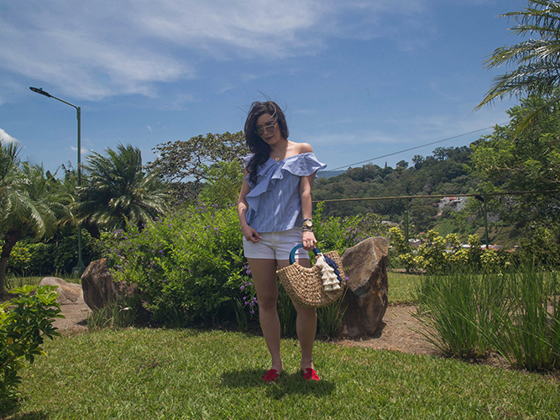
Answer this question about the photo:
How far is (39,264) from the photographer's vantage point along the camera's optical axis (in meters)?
16.1

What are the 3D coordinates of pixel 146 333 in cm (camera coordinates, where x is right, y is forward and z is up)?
(-159, 447, -146)

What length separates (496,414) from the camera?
2.05 metres

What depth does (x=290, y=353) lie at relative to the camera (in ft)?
11.0

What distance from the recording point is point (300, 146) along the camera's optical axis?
2681mm

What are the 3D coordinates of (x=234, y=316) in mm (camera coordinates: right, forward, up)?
(-588, 4867, -1380)

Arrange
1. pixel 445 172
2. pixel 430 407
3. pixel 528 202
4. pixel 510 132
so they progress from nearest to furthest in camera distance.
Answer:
pixel 430 407
pixel 528 202
pixel 510 132
pixel 445 172

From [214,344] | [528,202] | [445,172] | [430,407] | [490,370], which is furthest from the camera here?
[445,172]

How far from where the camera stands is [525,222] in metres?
15.5

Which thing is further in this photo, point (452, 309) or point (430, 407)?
point (452, 309)

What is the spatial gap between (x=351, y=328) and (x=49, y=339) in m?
3.51

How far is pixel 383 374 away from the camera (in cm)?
274

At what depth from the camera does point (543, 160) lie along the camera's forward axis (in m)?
16.5

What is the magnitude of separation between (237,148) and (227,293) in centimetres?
2165

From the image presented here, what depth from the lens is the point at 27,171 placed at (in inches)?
416

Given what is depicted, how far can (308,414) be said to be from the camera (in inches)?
82.8

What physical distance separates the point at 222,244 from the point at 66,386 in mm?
2327

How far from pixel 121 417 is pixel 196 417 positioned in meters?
0.46

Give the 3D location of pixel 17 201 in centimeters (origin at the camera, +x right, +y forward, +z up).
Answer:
(-603, 868, 20)

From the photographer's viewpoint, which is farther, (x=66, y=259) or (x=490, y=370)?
(x=66, y=259)

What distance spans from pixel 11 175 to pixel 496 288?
33.2 feet

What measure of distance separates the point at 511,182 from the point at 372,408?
58.2 feet

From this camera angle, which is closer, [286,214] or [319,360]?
[286,214]
